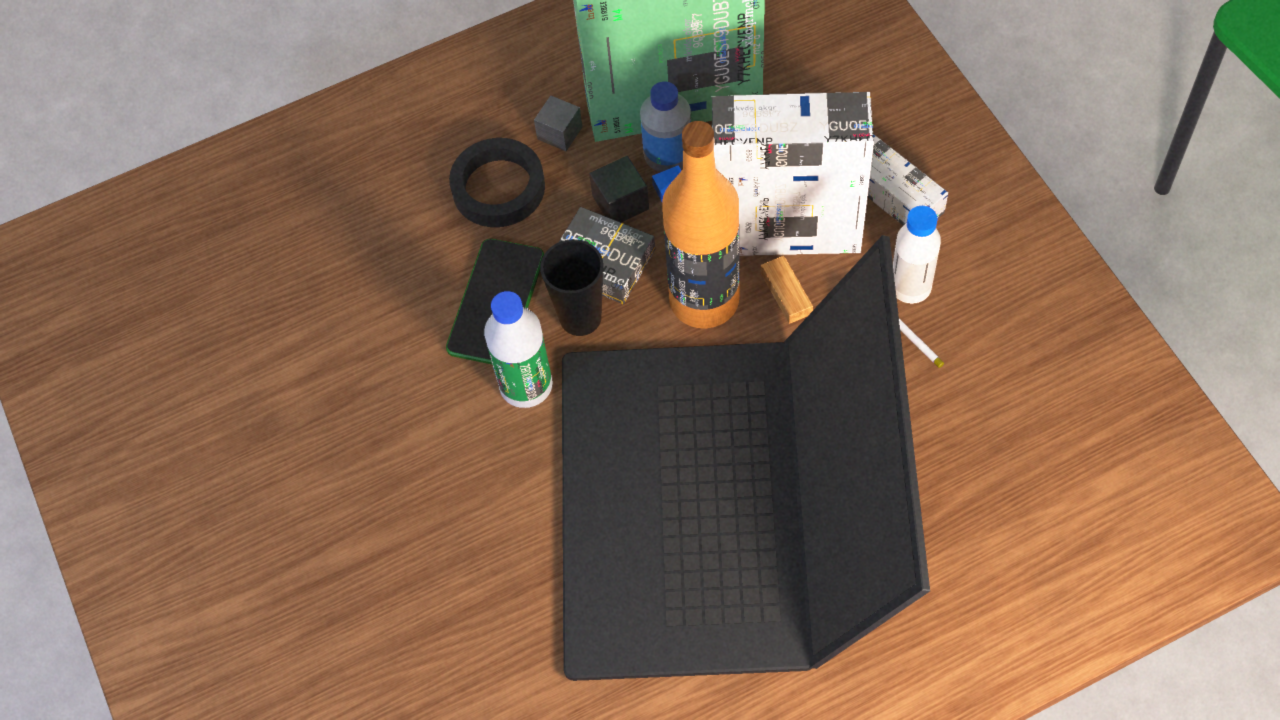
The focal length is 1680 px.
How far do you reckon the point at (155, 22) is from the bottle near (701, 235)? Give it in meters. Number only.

2.0

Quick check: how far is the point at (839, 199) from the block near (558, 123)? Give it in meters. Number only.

0.3

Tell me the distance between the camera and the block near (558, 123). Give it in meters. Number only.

1.9

